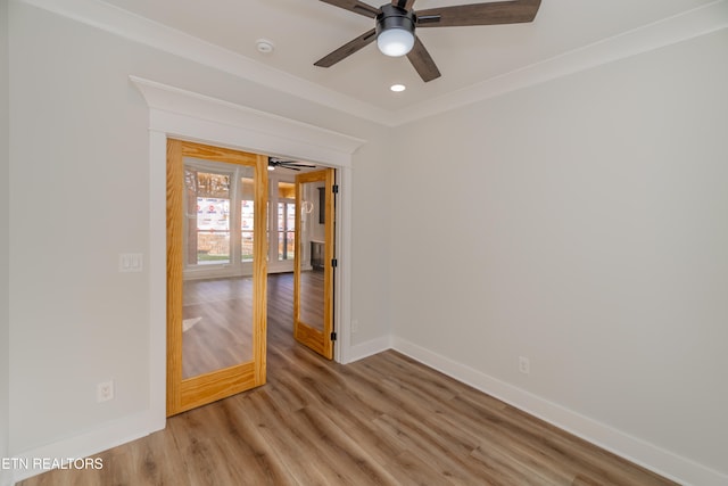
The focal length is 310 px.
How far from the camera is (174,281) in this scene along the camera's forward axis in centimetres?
238

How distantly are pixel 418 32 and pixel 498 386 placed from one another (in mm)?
2971

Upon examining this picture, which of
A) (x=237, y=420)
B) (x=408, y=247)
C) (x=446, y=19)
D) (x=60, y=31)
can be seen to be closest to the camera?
(x=446, y=19)

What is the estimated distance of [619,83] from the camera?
2.15m

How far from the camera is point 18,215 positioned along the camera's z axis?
177 cm

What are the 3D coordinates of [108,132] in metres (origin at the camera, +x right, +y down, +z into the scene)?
(-1.66, -0.72, 2.01)

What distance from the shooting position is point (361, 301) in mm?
3574

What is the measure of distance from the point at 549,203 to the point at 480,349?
148 centimetres

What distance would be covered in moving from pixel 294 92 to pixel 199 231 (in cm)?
150

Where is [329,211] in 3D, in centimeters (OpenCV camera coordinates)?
(-39, -36, 349)

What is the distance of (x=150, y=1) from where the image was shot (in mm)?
1891

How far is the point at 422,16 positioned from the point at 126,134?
1997 mm

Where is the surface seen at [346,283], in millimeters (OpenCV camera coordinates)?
(-194, 451, 3410)

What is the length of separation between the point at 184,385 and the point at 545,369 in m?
2.92

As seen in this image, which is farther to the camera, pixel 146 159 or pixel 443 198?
pixel 443 198

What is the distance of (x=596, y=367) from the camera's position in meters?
2.27

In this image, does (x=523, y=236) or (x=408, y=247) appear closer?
(x=523, y=236)

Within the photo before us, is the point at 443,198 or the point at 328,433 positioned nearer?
the point at 328,433

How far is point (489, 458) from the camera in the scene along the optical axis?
209 cm

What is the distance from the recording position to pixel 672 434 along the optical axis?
1970 millimetres

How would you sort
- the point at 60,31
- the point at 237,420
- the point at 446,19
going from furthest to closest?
the point at 237,420 > the point at 60,31 > the point at 446,19

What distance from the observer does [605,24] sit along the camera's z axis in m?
1.99

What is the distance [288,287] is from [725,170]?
21.7ft
